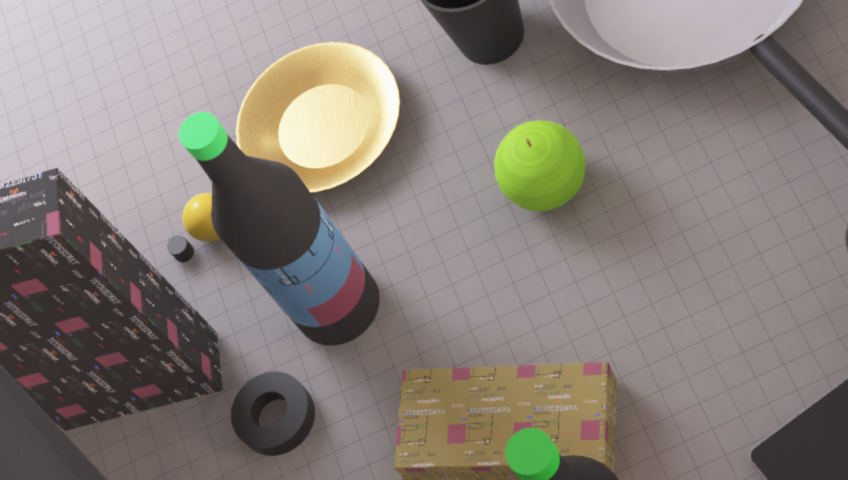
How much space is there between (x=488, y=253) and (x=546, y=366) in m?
0.141

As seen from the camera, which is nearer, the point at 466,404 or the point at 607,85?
the point at 466,404

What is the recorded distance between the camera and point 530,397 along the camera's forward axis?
4.558ft

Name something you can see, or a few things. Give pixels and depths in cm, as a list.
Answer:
- bottle (283, 237): 134.2 cm
- box (493, 407): 139.4 cm

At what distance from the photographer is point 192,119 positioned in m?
1.269

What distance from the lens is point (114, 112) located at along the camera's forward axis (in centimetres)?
168.1

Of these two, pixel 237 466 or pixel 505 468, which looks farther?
pixel 237 466

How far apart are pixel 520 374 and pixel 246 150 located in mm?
354

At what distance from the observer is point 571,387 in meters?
1.383

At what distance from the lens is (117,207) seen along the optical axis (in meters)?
1.631

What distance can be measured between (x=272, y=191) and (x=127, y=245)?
13.5 centimetres

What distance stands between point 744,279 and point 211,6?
59.3 cm

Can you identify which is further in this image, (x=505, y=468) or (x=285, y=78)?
(x=285, y=78)

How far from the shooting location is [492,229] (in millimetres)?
1509

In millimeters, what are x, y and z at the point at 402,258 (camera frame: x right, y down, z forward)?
(-18, 16, 1522)

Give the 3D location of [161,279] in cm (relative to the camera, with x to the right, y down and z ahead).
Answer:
(-21.0, 3.2, 143.7)

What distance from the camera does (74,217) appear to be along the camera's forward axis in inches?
50.83

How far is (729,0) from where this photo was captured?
5.043ft
